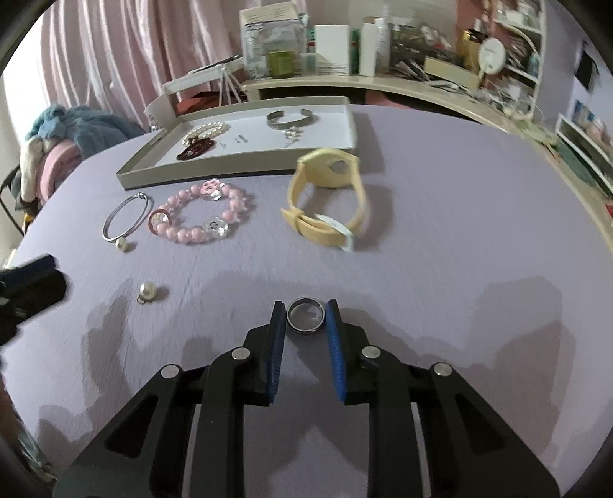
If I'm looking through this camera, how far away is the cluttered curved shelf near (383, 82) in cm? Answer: 55.5
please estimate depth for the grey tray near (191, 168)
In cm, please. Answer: 21.5
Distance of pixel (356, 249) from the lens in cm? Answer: 15.8
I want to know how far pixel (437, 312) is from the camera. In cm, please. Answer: 12.5
